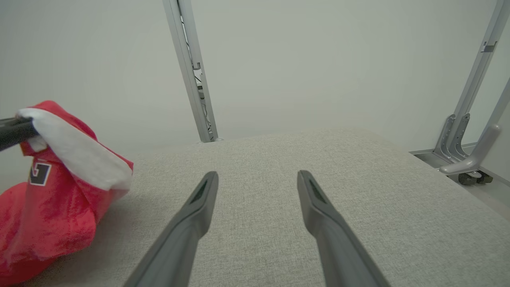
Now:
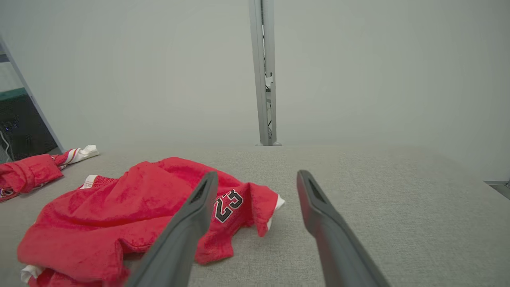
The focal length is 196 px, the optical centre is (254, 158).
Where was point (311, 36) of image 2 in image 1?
[235, 20]
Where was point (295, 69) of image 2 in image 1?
[224, 58]
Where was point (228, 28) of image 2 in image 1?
[140, 13]
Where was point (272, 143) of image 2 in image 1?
[214, 139]
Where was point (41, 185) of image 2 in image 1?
out of view
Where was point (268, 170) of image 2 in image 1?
[190, 170]
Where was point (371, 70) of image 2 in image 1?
[300, 55]
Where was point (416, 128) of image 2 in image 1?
[349, 109]
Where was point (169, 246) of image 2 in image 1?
on the gripper
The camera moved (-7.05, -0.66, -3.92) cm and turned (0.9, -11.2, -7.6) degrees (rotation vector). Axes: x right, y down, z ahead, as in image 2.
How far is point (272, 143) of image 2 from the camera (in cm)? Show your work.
Match in image 1: (214, 139)
Lens distortion: small
Without the rotation = (214, 139) rotated by (-0.9, 11.2, 7.6) degrees = (255, 140)
Shift in x = 255 - 272 = -17 px
Pixels from centre = 255 - 254 = 1 px
Depth = (focal length * move right - pixels from centre * move ahead) / shift = (196 * (-7.05) - 1 * (-3.92)) / (-17) = (-1381.8 - (-3.92)) / (-17) = -1377.88 / (-17) = 81.1 cm
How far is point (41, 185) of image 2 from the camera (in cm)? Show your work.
Match in image 1: out of view, so can't triangulate
Depth: about 39.1 cm
